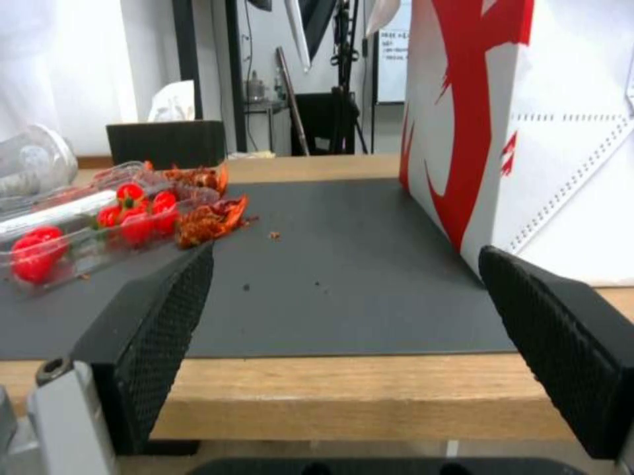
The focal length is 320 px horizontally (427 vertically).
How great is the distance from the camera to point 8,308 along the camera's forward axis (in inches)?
10.44

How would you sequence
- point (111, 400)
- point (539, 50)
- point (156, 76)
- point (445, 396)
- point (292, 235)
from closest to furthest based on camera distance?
1. point (111, 400)
2. point (445, 396)
3. point (539, 50)
4. point (292, 235)
5. point (156, 76)

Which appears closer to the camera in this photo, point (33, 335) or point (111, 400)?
point (111, 400)

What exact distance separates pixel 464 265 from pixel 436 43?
0.168 meters

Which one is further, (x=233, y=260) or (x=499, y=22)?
(x=233, y=260)

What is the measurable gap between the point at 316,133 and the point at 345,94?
664 mm

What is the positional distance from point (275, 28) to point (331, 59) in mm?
508

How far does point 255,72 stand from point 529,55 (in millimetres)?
2739

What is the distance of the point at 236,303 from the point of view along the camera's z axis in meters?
0.260

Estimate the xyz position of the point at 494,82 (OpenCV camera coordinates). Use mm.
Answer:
(126, -84, 228)

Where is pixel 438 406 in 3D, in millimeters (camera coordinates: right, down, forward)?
(66, 71, 177)

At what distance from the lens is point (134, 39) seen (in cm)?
79.1

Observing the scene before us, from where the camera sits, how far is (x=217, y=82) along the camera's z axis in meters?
1.189

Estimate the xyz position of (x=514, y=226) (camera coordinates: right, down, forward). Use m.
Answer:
(0.146, -0.006, 0.238)

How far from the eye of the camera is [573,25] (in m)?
0.206

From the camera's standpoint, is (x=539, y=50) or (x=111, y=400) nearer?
(x=111, y=400)

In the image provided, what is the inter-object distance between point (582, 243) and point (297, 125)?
250.3cm

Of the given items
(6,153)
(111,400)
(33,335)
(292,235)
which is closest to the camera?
(111,400)

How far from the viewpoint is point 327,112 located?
8.663ft

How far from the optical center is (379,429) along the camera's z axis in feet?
0.599

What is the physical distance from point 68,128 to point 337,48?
1635mm

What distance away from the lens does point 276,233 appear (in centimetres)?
37.5

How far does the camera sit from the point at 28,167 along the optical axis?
1.560ft
